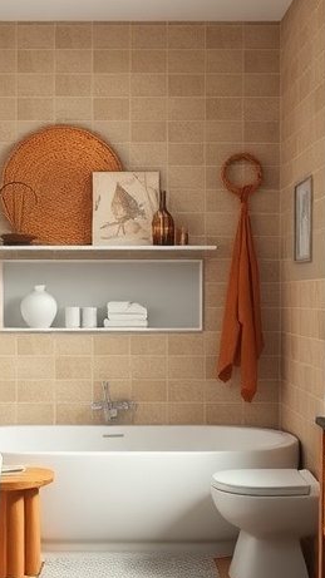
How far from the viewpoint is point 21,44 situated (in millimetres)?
5404

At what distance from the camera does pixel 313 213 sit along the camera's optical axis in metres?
4.45

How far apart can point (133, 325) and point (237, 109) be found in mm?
1281

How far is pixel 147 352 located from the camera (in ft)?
17.7

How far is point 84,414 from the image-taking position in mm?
5363

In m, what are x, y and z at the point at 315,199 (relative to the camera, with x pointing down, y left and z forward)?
(-0.38, -0.67, 4.40)

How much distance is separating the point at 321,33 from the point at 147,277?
1.71m

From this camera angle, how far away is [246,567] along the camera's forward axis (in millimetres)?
4253

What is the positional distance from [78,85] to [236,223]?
112 cm

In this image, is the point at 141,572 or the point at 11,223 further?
the point at 11,223

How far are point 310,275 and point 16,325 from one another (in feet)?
5.68

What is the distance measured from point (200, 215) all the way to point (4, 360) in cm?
132

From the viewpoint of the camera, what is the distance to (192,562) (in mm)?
4563

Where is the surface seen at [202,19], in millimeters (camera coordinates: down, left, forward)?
(-1420, -211, 5397)

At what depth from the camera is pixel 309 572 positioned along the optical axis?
4.42m

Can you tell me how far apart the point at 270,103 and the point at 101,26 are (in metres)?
0.99

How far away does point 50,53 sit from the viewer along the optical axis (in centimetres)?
541

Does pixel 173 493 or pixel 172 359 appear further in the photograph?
pixel 172 359

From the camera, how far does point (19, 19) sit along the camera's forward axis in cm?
536

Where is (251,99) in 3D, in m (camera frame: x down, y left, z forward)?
(-1.01, -0.48, 5.43)

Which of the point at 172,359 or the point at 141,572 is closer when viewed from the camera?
the point at 141,572
